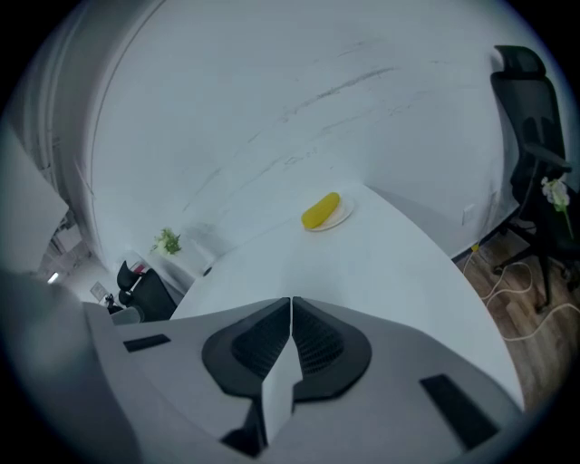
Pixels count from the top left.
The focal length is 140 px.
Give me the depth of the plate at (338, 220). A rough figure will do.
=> 14 inches
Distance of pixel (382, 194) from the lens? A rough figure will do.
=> 18 inches
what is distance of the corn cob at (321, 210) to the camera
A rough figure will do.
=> 15 inches
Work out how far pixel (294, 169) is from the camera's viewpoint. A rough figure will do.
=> 18 inches
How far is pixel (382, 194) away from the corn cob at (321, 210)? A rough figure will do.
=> 11 inches
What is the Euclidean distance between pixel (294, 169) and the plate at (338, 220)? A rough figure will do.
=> 10 inches
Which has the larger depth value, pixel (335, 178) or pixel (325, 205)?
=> Pixel (335, 178)
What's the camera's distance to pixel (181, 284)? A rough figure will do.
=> 40 inches
